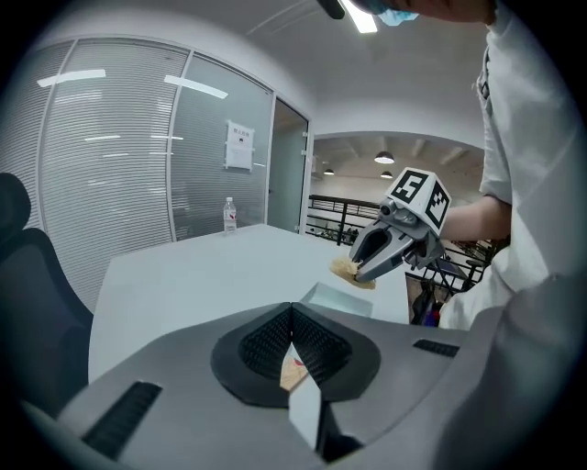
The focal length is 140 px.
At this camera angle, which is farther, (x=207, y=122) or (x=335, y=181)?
(x=335, y=181)

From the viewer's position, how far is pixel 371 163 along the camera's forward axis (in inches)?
108.72

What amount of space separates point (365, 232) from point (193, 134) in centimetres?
135.2

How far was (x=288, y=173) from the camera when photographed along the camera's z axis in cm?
208.5

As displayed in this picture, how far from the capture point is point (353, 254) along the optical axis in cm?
22.1

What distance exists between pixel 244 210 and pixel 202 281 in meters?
1.175

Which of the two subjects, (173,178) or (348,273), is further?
(173,178)

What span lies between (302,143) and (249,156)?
3.997 feet

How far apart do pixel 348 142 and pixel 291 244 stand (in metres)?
3.121

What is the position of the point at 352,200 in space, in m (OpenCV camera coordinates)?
(1.038, -0.578, 2.162)

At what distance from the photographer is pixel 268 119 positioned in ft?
4.366

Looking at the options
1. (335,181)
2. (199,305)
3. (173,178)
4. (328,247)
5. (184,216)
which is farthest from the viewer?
(335,181)

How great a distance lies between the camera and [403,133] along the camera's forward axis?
1300 millimetres

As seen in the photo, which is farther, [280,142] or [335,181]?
[335,181]

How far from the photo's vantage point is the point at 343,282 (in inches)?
16.71

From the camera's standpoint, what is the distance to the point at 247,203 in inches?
57.20

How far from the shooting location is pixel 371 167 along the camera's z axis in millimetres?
2789

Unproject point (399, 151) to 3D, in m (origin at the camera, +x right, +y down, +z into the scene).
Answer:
(2.353, -1.802, 2.262)

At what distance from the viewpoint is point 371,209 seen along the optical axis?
2089 mm

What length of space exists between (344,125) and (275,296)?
250.3 cm

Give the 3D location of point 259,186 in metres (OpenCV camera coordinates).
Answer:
(-0.364, -0.558, 1.526)

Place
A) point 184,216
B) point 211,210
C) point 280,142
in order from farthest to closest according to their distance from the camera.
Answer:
1. point 280,142
2. point 211,210
3. point 184,216

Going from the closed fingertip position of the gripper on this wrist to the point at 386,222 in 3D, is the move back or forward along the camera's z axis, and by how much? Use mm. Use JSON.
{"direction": "forward", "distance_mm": 93}

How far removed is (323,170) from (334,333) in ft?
12.496

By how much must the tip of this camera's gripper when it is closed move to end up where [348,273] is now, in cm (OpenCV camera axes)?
(7.6, 0.1, 7.5)

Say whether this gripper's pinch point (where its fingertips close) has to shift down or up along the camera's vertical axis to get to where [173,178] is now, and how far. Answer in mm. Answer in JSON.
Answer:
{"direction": "up", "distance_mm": 486}

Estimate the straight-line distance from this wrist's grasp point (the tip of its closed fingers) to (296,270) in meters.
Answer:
0.380
